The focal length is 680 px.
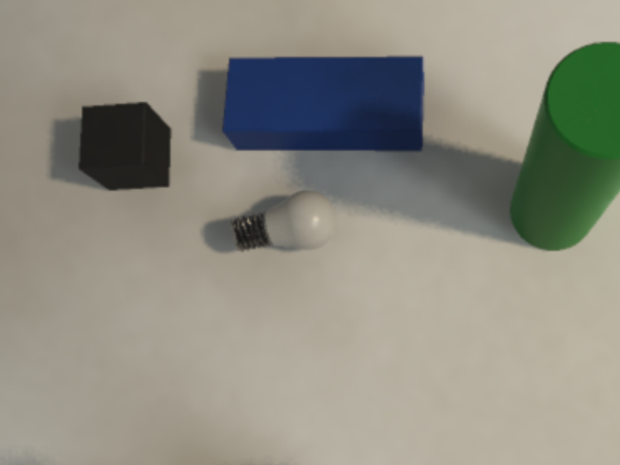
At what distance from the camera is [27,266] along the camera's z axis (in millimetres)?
257

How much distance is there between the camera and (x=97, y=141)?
24.0 cm

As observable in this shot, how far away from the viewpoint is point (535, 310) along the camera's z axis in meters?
0.218

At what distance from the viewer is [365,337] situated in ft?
0.742

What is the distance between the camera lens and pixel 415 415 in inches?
8.49

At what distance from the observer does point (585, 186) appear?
0.162m

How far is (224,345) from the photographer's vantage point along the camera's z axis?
235mm

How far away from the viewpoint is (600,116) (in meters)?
0.147

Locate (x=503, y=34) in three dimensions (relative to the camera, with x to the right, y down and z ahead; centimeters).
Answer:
(7.1, -7.2, 24.7)
